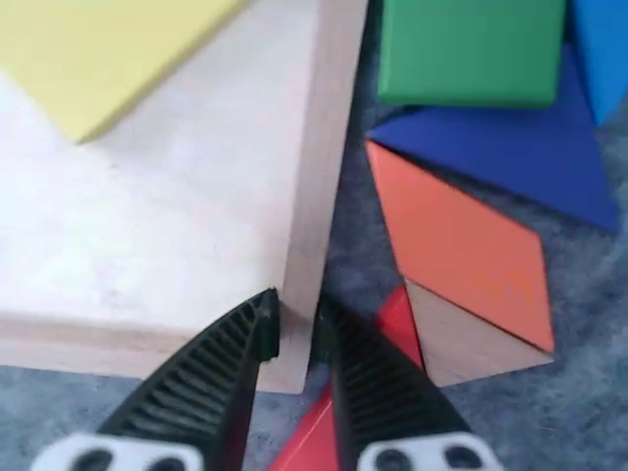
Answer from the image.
**Which is the far one, the surface at (536,314) or the green square at (471,49)?
1) the green square at (471,49)
2) the surface at (536,314)**
2)

**Determine the distance from the dark blue triangle at (500,147) to the surface at (536,314).
1) 4.8 centimeters
2) 10.4 centimeters
3) 22.5 centimeters**
1)

**I'd like to know how much farther the surface at (365,240) is than the surface at (403,410) from where the camera is.
1) 1.4 centimeters
2) 3.9 centimeters
3) 2.3 centimeters**
2)

**How far from the green square at (471,49) is the surface at (406,235)?
1) 1.3 centimeters
2) 2.5 centimeters
3) 4.8 centimeters**
3)

**Along the viewing direction, how far away is the dark blue triangle at (500,147)?
1) 7.4 centimeters
2) 4.9 centimeters
3) 11.2 centimeters
4) 17.0 centimeters**
3)

**How far would I have to move to get from the orange parallelogram at (456,235) to the surface at (403,410) in a straight line?
1) 1.3 centimeters
2) 5.2 centimeters
3) 2.6 centimeters**
2)

**What's the front-to-back distance from the surface at (397,381) to the surface at (453,218), relative to the camera?
1) 2.5 centimeters
2) 4.9 centimeters**
1)

**How far do you reckon the surface at (397,381) is from the surface at (453,218)?
1) 9.7 centimeters
2) 40.5 centimeters
3) 4.7 centimeters
4) 19.8 centimeters**
3)

